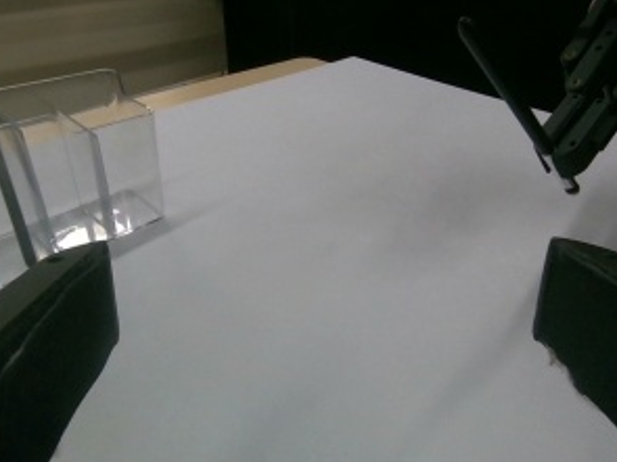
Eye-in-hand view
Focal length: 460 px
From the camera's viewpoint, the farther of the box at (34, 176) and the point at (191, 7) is the point at (191, 7).
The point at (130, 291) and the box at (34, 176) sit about 0.088 meters from each other.
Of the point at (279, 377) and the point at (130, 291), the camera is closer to the point at (279, 377).
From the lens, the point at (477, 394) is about 0.241 meters away.
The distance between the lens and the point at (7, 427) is 0.057 meters.
